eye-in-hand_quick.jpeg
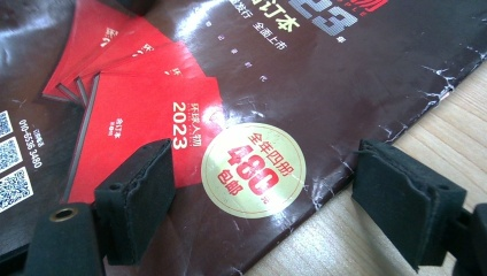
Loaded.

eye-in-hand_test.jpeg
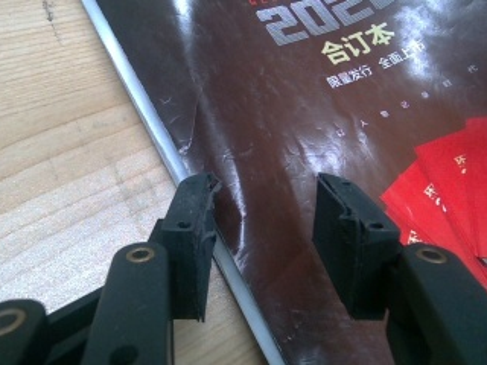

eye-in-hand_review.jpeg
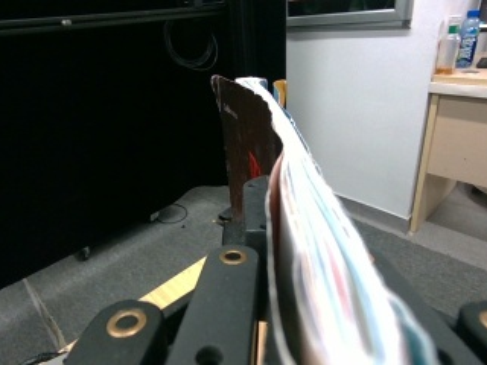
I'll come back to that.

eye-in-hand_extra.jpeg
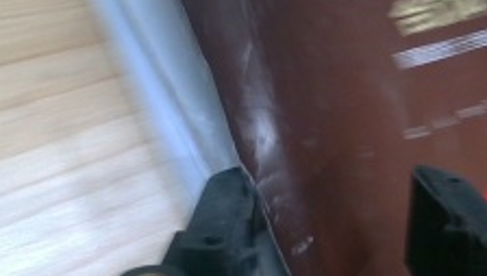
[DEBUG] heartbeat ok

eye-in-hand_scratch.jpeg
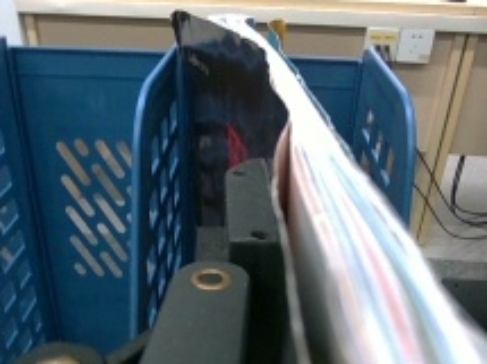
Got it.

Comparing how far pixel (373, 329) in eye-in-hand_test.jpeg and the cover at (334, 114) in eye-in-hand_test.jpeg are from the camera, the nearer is pixel (373, 329) in eye-in-hand_test.jpeg.
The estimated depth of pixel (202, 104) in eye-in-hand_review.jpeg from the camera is 163 cm.
